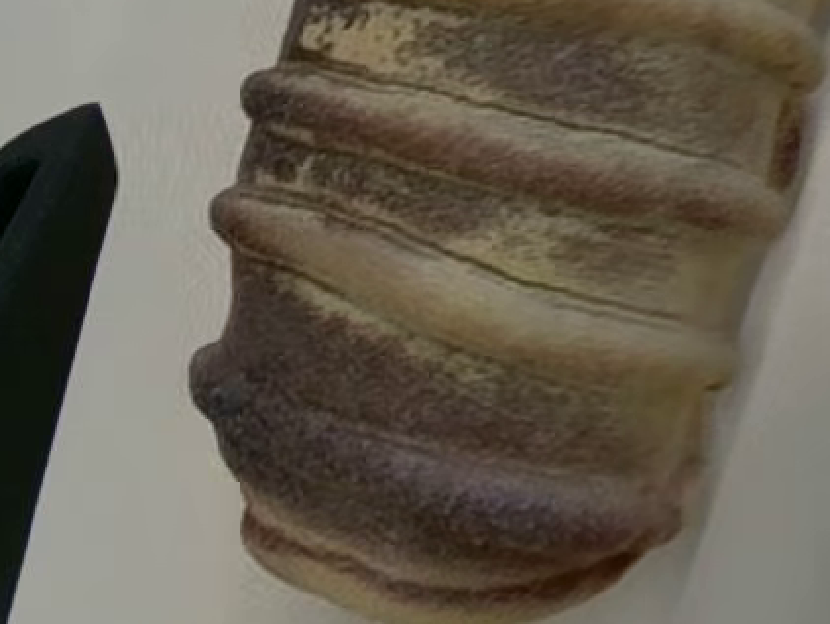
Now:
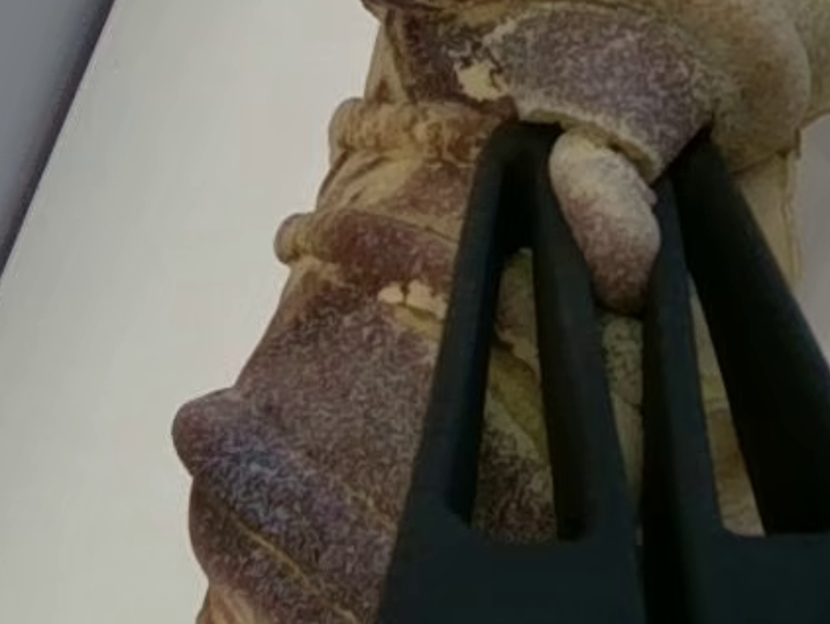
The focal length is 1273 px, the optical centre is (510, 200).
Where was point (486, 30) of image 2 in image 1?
moved
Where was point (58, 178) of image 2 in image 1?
out of view
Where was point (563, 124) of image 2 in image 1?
moved
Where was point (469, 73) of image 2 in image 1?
moved
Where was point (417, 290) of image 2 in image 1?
moved
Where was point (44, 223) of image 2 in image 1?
out of view
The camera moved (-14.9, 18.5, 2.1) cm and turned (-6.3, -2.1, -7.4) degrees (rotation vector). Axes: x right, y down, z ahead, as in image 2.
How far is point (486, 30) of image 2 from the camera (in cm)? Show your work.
In image 1: it moved, so can't triangulate
Estimated depth ≈ 10.7 cm
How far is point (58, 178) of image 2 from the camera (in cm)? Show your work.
In image 1: out of view, so can't triangulate
Estimated depth ≈ 25.1 cm
